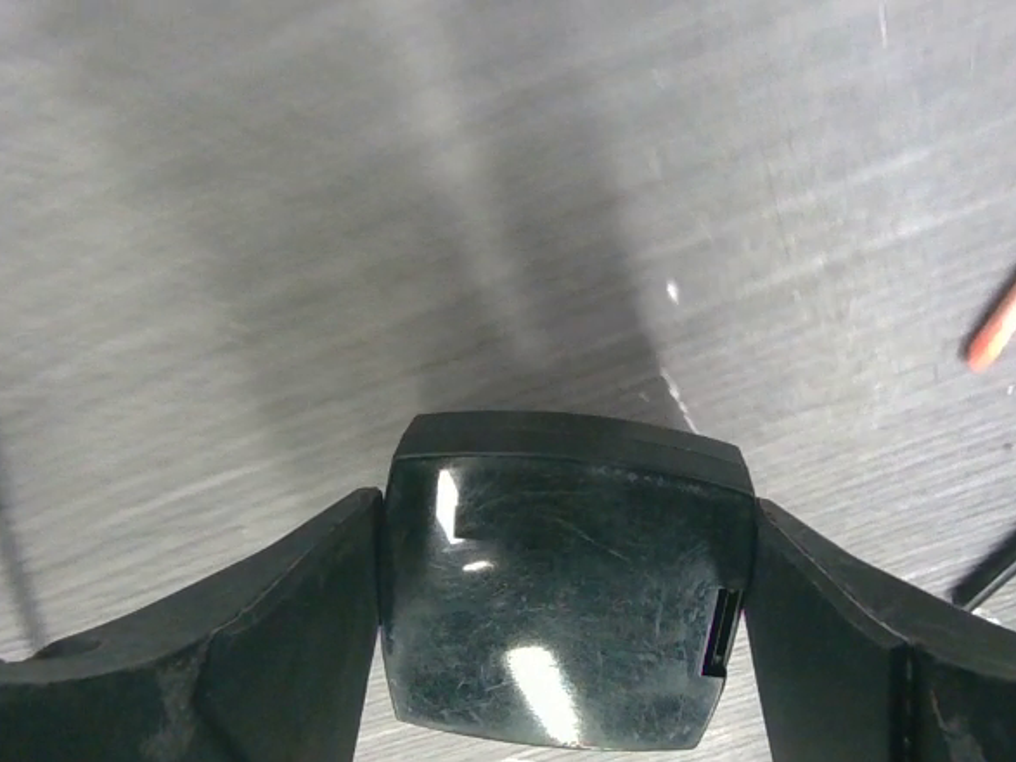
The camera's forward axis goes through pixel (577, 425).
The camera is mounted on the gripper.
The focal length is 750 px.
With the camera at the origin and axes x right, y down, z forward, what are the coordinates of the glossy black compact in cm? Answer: -0.3, 3.0, 13.1
